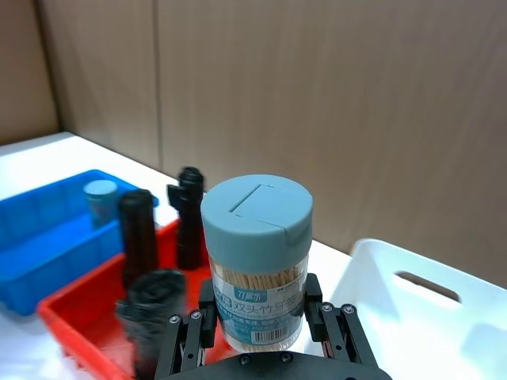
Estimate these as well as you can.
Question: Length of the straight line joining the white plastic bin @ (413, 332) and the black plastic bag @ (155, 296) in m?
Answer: 0.362

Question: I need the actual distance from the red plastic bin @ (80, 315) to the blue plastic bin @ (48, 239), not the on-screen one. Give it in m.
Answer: 0.209

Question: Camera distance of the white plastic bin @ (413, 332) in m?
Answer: 0.419

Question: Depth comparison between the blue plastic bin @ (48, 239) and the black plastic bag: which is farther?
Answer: blue plastic bin

